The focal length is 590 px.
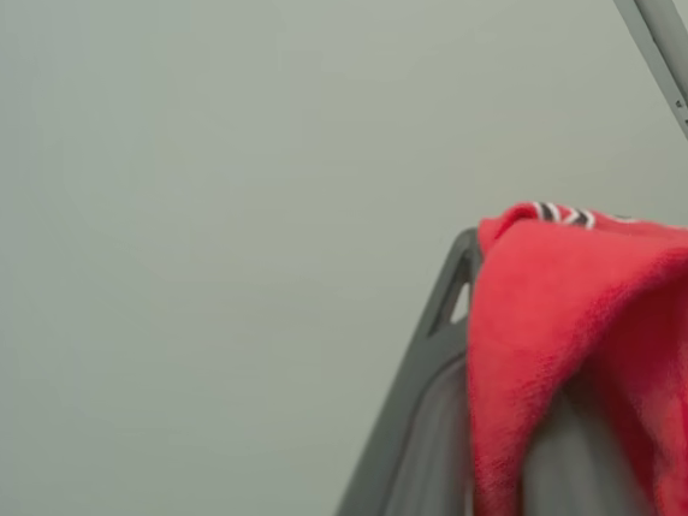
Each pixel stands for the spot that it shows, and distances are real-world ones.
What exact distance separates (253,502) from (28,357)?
0.20 meters

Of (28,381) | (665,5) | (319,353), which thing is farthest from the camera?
(665,5)

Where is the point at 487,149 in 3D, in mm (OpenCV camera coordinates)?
(138, -105, 546)

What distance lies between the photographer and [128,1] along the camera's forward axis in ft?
1.42

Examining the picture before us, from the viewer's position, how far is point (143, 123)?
44.8cm

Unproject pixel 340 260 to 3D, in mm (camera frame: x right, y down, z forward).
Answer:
(0, 1, 511)

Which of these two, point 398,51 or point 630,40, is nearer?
point 398,51

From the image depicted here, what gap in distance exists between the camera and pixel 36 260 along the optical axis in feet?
1.44

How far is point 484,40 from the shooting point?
0.53 meters

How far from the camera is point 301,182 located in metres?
0.49

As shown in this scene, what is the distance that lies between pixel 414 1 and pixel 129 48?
0.764 ft

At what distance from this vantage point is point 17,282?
437 mm

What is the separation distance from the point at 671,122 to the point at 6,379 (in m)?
0.67

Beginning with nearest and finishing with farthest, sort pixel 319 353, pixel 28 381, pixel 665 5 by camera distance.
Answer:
pixel 28 381 → pixel 319 353 → pixel 665 5

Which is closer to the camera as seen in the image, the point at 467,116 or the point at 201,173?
the point at 201,173

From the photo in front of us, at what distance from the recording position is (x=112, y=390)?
0.47m

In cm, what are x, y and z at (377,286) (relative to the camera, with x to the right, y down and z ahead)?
(3.1, 2.5, 52.4)

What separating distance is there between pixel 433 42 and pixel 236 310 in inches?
11.27

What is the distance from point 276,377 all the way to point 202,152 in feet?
0.62

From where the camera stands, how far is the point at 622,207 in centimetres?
60.0

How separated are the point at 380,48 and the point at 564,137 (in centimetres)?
21.9

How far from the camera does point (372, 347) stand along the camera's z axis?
53.0 cm

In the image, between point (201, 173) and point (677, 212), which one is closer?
point (201, 173)
